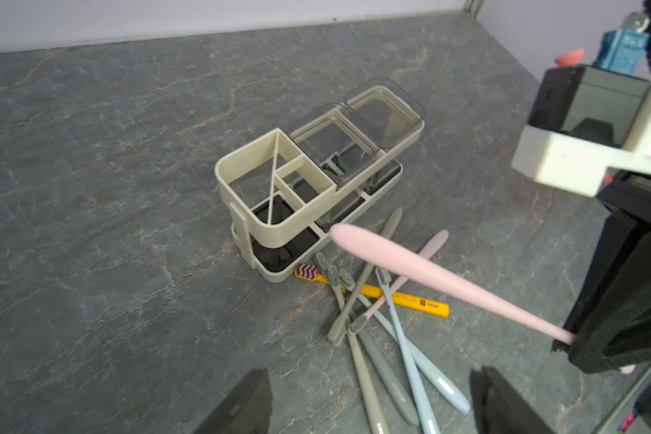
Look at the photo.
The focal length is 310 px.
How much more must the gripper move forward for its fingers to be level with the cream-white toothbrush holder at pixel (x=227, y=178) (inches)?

About 7.5 inches

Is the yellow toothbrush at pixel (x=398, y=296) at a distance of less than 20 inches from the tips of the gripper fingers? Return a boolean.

True

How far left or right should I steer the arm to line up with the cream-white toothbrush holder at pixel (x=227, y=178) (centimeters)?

Left by 12.1 centimeters

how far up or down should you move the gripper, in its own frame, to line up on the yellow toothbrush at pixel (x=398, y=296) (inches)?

Down by 5.9 inches

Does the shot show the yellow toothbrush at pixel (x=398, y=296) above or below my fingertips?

Above

